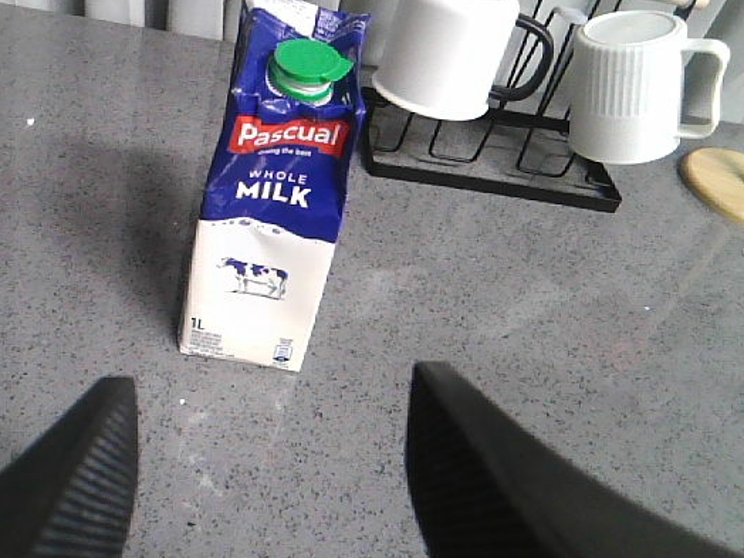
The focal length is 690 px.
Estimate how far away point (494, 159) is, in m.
0.65
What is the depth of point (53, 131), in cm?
56.1
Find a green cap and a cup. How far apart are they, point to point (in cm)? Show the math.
Green cap: pixel (307, 66), depth: about 30.9 cm
Cup: pixel (625, 73), depth: about 52.3 cm
Offset in the image plane: about 24.6 cm
Depth offset = 52.3 - 30.9 = 21.4 cm
Total distance = sqrt(offset in the image plane^2 + depth offset^2) = sqrt(24.6^2 + 21.4^2) = 32.6 cm
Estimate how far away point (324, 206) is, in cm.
34.6
